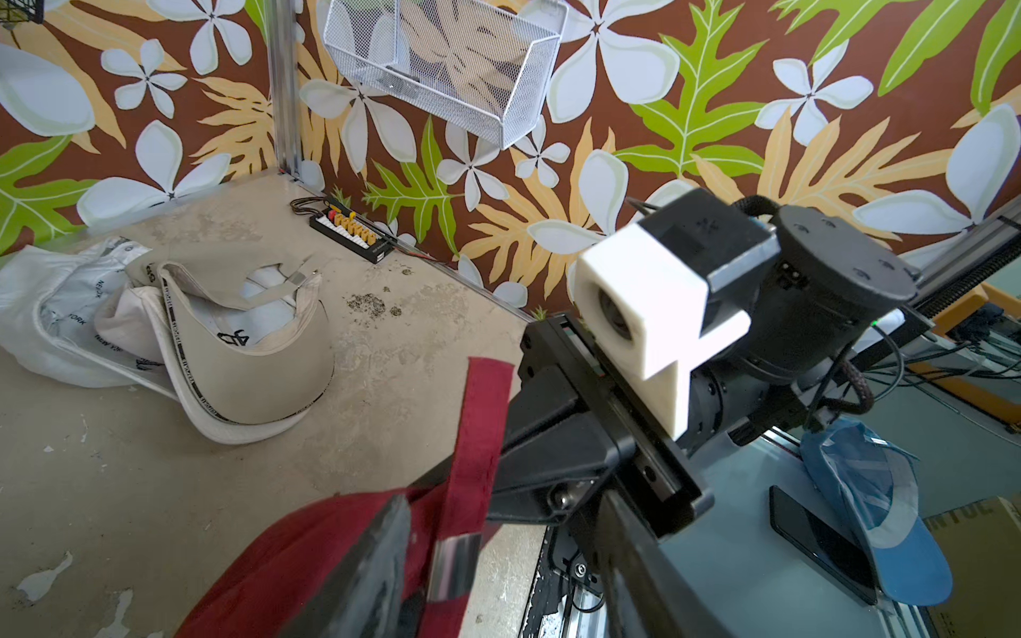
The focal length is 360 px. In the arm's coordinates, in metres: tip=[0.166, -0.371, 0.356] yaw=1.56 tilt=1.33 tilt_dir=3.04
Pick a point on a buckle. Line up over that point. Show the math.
Buckle: at (452, 563)
Going straight down, the gripper lands at: (464, 566)
Gap right in the image: about -0.004 m
Gap up in the image: about 0.000 m
Image right, in the arm's axes = (cos(yaw), sin(yaw)) = (cos(1.56), sin(1.56)) = (0.011, 1.000)
Image up, in the arm's axes = (-sin(yaw), cos(yaw)) = (-1.000, 0.011)
Move = gap right * image right + gap up * image up = -0.004 * (0.011, 1.000) + 0.000 * (-1.000, 0.011) = (0.000, -0.004) m
New position = tip + move = (0.166, -0.371) + (0.000, -0.004) = (0.166, -0.375) m
Distance to move = sqrt(0.000^2 + (-0.004)^2) = 0.004 m
Lined up already (within 0.02 m)? 0.004 < 0.02, so yes
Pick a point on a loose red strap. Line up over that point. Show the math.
Loose red strap: at (481, 431)
Going straight down, the gripper lands at: (464, 566)
Gap right in the image: about -0.006 m (measured parallel to the ground, though from here the point appears right of the landing spot)
Gap up in the image: about 0.027 m
Image right, in the arm's axes = (cos(yaw), sin(yaw)) = (cos(1.56), sin(1.56)) = (0.011, 1.000)
Image up, in the arm's axes = (-sin(yaw), cos(yaw)) = (-1.000, 0.011)
Move = gap right * image right + gap up * image up = -0.006 * (0.011, 1.000) + 0.027 * (-1.000, 0.011) = (-0.027, -0.006) m
New position = tip + move = (0.166, -0.371) + (-0.027, -0.006) = (0.139, -0.377) m
Distance to move = sqrt((-0.027)^2 + (-0.006)^2) = 0.028 m
Lined up already (within 0.02 m)? 0.028 >= 0.02, so no
